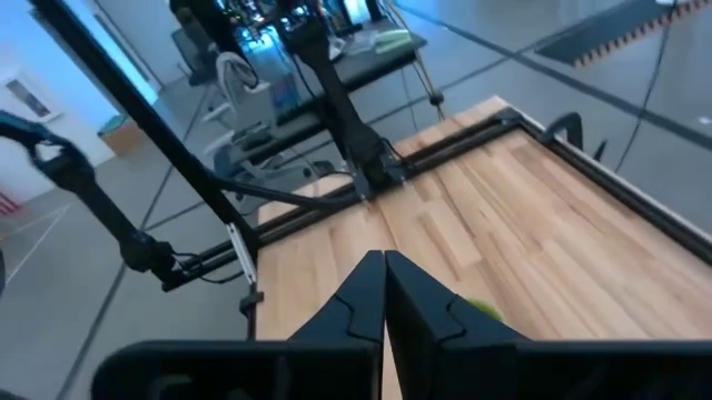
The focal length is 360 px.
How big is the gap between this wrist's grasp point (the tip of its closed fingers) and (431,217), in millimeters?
691

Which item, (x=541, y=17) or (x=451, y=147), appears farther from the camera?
(x=541, y=17)

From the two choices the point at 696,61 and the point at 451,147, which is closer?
the point at 451,147

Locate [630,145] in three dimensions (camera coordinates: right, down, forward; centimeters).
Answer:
(149.8, -31.1, 193.1)

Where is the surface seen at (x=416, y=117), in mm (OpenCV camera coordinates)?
(443, -599, 2532)

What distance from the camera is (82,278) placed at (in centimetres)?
279.6

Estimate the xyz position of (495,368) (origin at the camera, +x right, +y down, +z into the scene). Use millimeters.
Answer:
(17, 19, 42)

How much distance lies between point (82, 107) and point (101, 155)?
645 millimetres

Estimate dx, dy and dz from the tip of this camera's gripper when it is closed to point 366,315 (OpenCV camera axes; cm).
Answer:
(-0.8, 0.2, -4.3)

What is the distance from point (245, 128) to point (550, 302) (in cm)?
119.9

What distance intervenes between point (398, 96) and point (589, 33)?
5.415ft

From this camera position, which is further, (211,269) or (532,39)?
(532,39)

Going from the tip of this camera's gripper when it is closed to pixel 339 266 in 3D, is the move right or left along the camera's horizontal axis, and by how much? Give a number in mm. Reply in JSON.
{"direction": "left", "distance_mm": 40}

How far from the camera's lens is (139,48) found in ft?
16.127

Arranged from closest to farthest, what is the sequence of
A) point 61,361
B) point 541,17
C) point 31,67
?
point 61,361, point 541,17, point 31,67

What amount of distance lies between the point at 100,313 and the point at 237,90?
67.70 inches

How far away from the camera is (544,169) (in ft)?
2.489

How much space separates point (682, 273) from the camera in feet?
1.676

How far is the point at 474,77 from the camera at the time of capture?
3.086 m

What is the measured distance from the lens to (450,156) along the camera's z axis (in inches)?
35.45

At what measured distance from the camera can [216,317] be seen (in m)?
1.899

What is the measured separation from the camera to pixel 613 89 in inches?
91.14

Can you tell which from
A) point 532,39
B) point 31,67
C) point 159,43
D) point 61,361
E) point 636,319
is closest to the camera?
point 636,319

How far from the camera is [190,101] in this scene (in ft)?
14.643

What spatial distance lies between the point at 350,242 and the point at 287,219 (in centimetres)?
21.7

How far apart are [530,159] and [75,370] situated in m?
2.558

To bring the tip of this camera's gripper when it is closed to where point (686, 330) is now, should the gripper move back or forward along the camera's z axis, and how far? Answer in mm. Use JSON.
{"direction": "forward", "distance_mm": 351}
